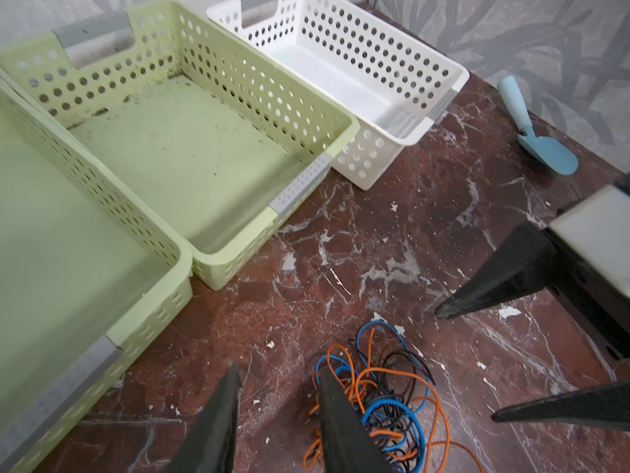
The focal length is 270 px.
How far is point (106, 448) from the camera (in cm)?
18.6
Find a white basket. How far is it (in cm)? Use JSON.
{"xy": [386, 76], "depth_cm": 42.0}
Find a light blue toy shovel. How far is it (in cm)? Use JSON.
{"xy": [543, 146], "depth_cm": 42.6}
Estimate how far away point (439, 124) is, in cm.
43.0
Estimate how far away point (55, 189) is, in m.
0.27
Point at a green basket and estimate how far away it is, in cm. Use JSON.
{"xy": [47, 268], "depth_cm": 23.4}
